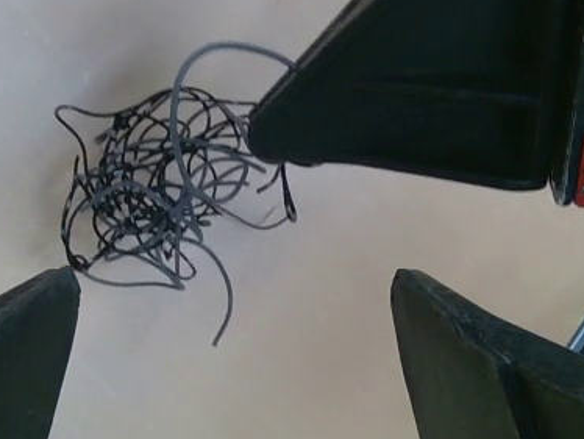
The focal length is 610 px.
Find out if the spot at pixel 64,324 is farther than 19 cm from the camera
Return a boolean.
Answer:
False
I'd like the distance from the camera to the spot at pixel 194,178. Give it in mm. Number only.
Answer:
313
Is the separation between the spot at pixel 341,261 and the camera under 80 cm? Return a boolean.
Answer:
True
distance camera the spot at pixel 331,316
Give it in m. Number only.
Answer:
0.361
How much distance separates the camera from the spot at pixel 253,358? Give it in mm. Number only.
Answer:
337
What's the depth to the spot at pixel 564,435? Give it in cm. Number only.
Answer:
7.1
